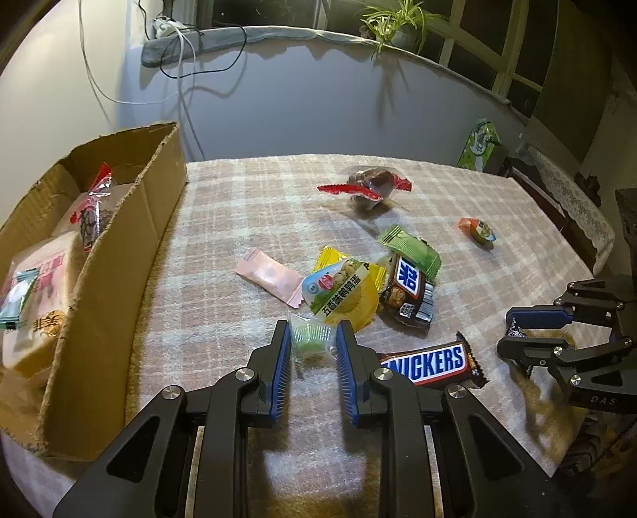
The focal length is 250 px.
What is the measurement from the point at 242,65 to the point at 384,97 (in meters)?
0.413

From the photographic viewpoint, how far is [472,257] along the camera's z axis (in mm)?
198

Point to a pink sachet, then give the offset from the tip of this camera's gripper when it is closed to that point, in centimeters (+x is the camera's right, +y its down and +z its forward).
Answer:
(270, 277), offset (-2.7, -2.6, 2.0)

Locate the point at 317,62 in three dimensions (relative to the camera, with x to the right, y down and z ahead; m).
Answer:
(0.011, -0.518, 0.471)

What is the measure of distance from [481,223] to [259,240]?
217 millimetres

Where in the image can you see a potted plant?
(398, 24)

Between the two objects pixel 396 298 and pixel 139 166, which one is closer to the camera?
pixel 396 298

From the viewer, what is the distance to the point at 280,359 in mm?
91

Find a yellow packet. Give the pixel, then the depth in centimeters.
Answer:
(344, 288), 13.6 centimeters

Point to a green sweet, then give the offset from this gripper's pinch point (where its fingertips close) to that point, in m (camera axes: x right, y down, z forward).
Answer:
(310, 339), offset (-0.001, 0.003, -0.011)

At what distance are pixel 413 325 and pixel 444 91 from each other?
2.780 ft

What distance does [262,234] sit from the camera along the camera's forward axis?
0.180m

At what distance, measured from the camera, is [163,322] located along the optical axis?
0.406ft

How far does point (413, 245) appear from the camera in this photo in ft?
0.518

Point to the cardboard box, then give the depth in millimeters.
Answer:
[115,255], 92 millimeters

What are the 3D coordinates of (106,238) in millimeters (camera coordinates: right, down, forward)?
(-96, -12, 82)

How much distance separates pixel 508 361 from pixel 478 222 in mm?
142

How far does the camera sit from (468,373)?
0.103 metres

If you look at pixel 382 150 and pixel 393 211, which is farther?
pixel 382 150

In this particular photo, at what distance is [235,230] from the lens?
179 mm

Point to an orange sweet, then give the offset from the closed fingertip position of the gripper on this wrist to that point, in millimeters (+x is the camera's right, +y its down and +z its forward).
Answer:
[477, 230], offset (164, -68, 72)

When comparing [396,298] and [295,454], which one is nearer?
[295,454]

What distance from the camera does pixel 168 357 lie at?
11.1 centimetres
